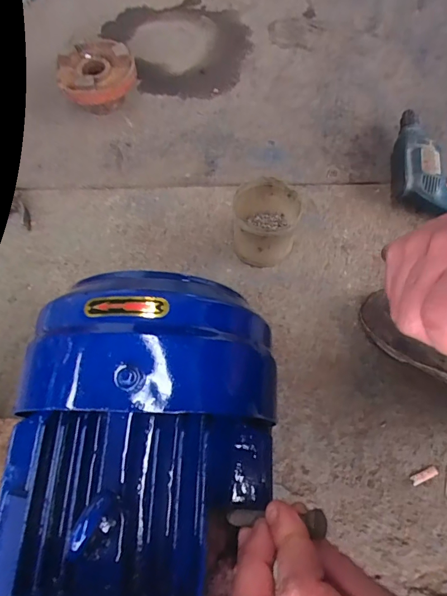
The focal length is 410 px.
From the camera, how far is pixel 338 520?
0.53m

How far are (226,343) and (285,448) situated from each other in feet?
1.13

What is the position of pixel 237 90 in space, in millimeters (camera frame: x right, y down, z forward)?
(30, -447, 874)

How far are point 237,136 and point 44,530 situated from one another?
2.466 feet

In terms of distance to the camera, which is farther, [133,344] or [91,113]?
[91,113]

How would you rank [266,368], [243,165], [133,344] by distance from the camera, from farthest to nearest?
[243,165], [266,368], [133,344]

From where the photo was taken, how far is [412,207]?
2.387 ft

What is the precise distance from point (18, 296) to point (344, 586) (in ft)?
2.12

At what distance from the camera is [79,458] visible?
0.26 metres

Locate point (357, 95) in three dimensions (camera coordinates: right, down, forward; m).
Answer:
(0.285, -0.431, 0.863)

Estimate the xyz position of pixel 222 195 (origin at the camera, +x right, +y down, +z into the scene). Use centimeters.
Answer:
(-0.3, -19.3, 76.4)

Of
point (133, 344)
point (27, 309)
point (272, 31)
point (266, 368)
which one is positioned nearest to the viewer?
point (133, 344)

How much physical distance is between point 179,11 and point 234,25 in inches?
6.32

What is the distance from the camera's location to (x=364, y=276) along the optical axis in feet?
2.23

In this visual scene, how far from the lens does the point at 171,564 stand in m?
0.24

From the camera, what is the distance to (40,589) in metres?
0.22

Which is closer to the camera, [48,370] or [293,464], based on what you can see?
[48,370]

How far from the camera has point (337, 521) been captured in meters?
0.53

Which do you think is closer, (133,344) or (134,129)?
(133,344)

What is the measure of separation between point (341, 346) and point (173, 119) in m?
0.58

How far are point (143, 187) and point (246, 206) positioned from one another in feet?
0.68

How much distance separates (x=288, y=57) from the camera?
0.92m

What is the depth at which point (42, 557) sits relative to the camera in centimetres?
23.4
